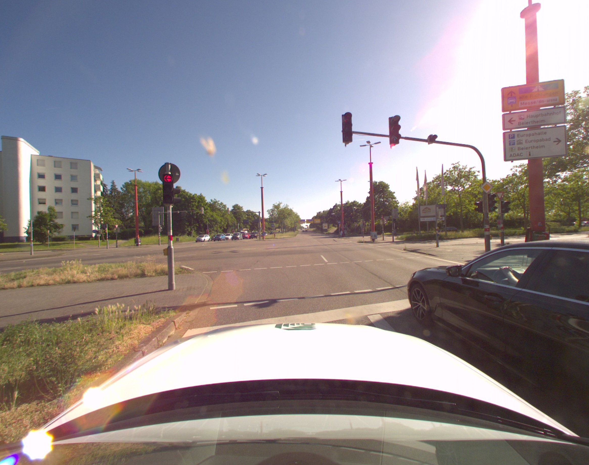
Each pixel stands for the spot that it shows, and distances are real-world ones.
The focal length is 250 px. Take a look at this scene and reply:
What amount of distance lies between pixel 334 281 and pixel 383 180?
66.8m

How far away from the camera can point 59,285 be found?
317 inches

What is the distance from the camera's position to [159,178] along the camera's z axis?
6853mm

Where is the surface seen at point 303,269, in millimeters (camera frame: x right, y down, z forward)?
(388, 1502, 10264)

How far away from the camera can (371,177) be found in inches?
1254

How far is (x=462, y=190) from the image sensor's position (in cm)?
3530

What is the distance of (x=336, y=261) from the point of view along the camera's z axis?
12.5m

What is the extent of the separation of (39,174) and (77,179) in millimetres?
6239

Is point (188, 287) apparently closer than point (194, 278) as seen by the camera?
Yes

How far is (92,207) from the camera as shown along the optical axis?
58402mm

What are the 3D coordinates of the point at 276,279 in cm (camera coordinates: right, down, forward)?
(-57, 153, 811)

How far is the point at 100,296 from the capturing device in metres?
6.40

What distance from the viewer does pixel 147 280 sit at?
8.44 metres

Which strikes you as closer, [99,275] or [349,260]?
[99,275]

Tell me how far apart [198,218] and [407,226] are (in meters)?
56.0

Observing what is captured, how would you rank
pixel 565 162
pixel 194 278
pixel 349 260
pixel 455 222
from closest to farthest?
pixel 194 278, pixel 349 260, pixel 565 162, pixel 455 222

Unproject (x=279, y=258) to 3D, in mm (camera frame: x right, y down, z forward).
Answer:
(-819, 1463, 13956)

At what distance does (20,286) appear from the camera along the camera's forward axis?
796 cm

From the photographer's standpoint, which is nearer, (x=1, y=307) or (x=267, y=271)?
(x=1, y=307)

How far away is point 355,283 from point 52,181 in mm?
72327

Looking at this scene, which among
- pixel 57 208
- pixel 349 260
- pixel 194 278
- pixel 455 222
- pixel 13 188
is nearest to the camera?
pixel 194 278

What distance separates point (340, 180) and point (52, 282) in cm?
5135

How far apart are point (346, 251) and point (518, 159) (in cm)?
1035
